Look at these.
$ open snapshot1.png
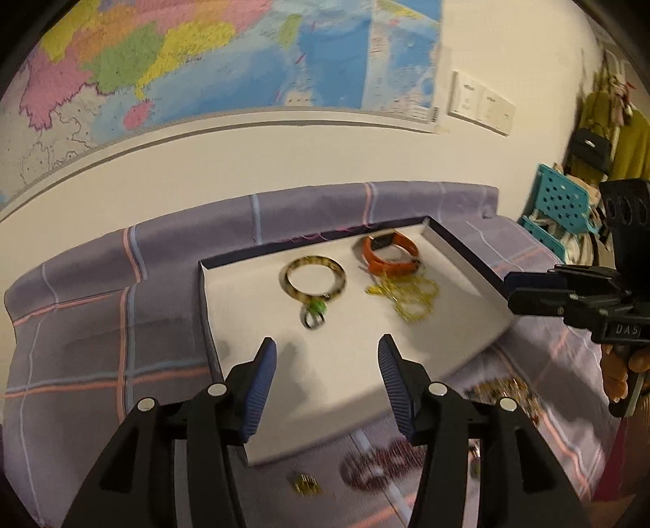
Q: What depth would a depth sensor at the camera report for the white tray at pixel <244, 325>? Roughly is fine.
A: 8 inches.
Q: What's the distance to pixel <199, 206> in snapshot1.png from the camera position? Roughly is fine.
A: 11 inches.
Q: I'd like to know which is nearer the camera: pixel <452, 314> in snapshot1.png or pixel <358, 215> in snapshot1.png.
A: Pixel <452, 314> in snapshot1.png.
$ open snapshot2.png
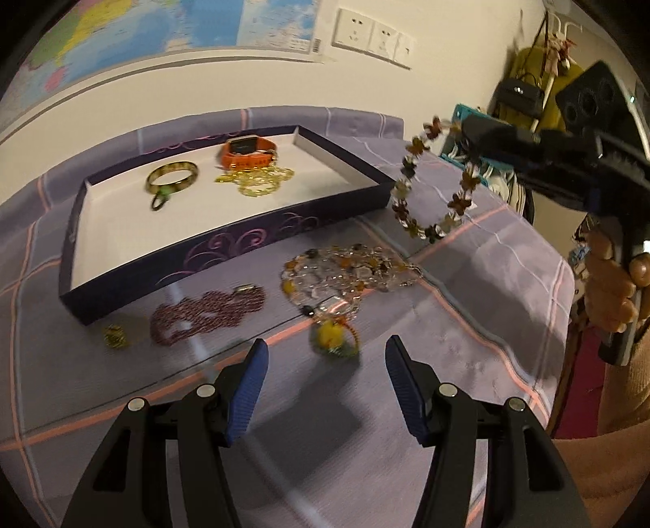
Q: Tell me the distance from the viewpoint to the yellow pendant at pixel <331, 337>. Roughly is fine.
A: 5 inches.
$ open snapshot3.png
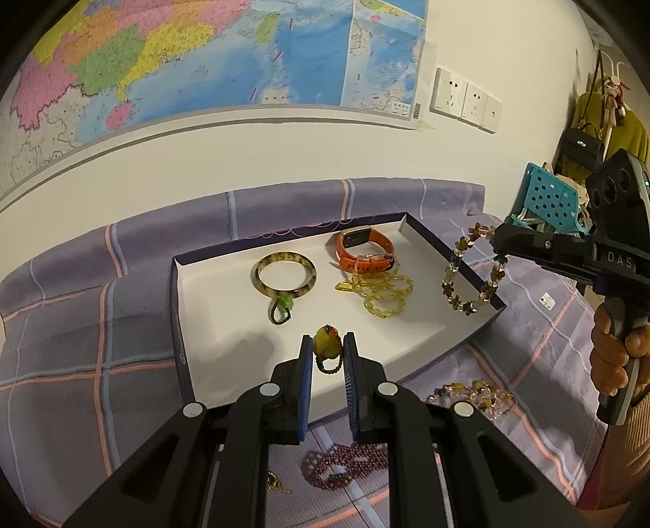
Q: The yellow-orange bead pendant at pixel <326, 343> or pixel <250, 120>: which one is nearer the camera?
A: The yellow-orange bead pendant at pixel <326, 343>.
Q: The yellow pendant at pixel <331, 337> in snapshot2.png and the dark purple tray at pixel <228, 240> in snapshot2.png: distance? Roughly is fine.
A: 4 inches.
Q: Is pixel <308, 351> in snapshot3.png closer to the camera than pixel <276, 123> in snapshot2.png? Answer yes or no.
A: Yes.
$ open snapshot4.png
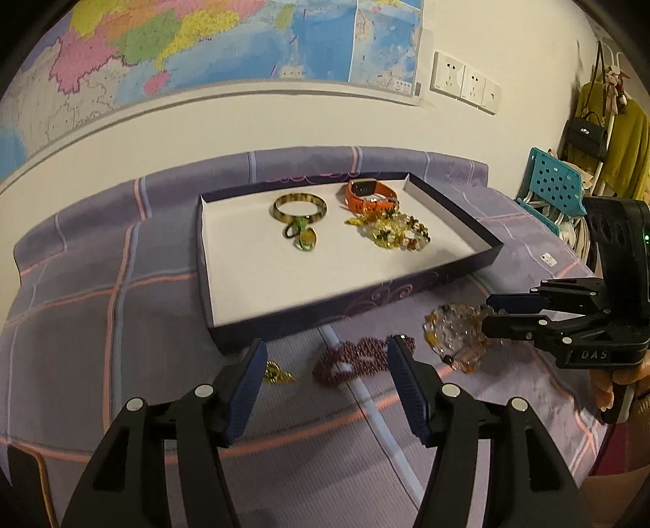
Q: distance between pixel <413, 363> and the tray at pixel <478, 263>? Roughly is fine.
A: 8 inches.
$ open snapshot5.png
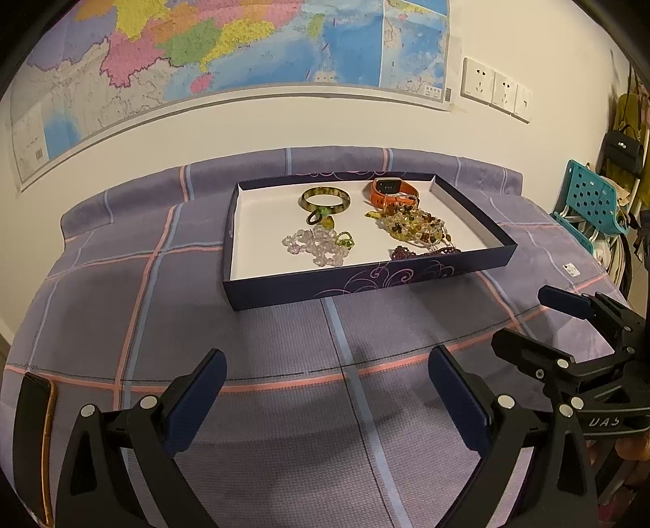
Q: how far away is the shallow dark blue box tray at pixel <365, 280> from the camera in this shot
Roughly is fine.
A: 8 inches.
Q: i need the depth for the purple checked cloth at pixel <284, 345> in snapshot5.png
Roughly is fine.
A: 7 inches.
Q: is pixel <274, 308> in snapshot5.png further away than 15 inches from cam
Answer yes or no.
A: No.
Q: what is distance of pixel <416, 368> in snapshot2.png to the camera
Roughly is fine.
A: 3 inches.
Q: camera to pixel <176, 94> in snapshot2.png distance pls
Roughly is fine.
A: 9 inches.
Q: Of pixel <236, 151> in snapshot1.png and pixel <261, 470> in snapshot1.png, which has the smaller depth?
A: Pixel <261, 470> in snapshot1.png.
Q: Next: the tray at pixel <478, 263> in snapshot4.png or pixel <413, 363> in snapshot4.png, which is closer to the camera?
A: Pixel <413, 363> in snapshot4.png.
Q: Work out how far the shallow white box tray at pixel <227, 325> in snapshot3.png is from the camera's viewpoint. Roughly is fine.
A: 8 inches.
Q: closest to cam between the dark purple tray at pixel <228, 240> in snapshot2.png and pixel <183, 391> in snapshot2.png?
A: Pixel <183, 391> in snapshot2.png.
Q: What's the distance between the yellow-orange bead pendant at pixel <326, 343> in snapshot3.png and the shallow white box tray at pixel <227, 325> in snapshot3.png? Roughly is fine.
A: 5 inches.
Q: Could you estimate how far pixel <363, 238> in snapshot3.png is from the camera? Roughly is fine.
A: 12 inches.
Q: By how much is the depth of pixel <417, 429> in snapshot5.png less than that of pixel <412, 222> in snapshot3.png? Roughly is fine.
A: 8 inches.
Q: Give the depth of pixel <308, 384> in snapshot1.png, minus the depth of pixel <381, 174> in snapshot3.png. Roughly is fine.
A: -8 inches.
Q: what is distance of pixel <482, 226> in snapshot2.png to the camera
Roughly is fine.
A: 11 inches.
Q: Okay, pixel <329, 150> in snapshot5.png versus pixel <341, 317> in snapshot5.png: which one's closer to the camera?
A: Pixel <341, 317> in snapshot5.png.
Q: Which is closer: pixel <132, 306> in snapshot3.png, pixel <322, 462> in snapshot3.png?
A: Pixel <322, 462> in snapshot3.png.
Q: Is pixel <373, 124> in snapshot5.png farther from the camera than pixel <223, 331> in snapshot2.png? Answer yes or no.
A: Yes.
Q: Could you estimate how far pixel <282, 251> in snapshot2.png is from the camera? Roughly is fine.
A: 7 inches.
